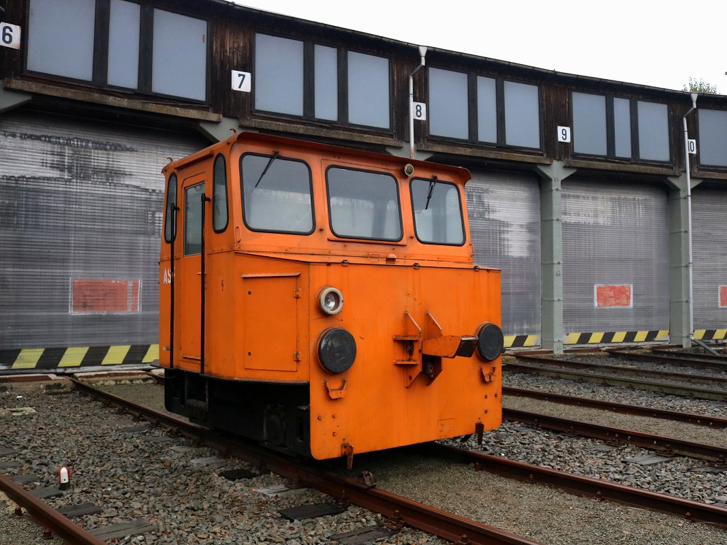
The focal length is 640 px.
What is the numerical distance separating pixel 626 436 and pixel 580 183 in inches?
446

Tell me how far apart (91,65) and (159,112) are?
1333 mm

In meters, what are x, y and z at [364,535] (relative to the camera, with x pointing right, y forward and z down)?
(0.00, 3.98, 1.65)

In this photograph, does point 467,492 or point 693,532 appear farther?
point 467,492

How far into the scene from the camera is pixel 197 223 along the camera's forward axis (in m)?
5.63

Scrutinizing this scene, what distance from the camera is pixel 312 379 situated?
4.40m

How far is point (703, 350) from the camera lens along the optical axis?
16.4 metres

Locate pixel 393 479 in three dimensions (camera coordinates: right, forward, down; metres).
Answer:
(0.24, 5.11, 1.67)

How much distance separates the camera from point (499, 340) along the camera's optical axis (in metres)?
5.41

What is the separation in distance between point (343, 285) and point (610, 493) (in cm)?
246

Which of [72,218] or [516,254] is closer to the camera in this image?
[72,218]

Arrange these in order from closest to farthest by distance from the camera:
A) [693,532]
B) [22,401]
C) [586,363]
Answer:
[693,532], [22,401], [586,363]

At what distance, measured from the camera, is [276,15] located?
40.6 ft

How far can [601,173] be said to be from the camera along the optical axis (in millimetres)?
16290

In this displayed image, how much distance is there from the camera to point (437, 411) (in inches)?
202

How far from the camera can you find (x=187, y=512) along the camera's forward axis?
447 cm

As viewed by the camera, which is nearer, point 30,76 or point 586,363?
point 30,76

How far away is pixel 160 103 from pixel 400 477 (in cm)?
892

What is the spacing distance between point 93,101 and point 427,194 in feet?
24.1

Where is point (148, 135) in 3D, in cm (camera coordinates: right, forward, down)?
(-408, 1210, -259)

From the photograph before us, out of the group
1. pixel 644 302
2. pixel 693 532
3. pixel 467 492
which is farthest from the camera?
pixel 644 302

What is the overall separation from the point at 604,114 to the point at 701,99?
3.31 m

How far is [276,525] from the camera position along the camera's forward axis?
417 cm
